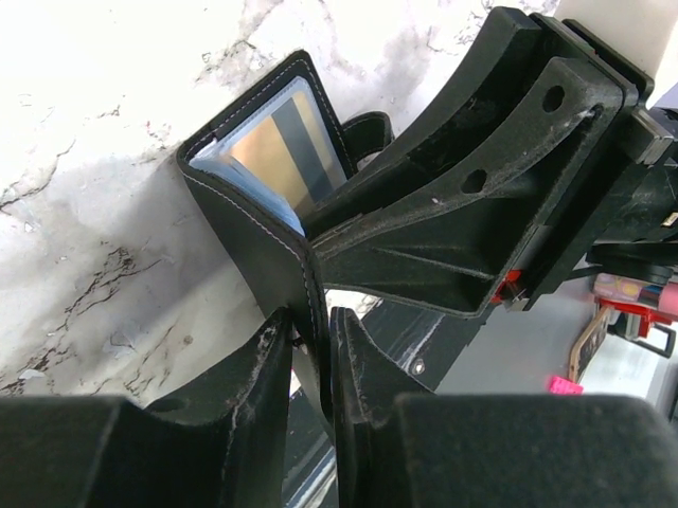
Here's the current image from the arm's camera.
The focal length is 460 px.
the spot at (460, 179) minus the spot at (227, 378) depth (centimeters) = 6
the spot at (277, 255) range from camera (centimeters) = 13
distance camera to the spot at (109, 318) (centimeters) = 15
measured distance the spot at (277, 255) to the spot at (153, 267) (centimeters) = 6
